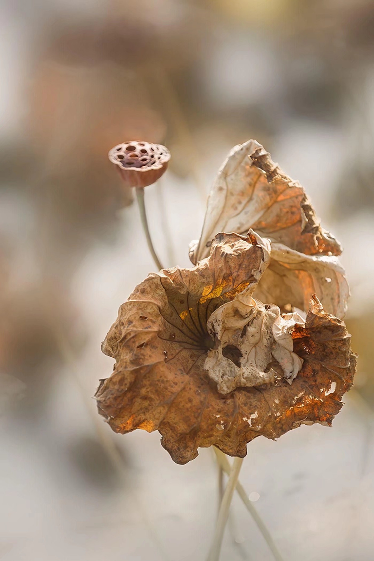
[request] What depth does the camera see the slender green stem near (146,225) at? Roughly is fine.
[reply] roughly 111 centimetres
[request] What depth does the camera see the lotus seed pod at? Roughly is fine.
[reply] roughly 102 centimetres
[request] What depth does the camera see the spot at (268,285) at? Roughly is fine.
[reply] roughly 104 centimetres
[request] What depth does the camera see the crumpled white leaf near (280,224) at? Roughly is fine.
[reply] roughly 99 centimetres
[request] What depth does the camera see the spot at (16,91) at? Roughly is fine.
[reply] roughly 120 centimetres
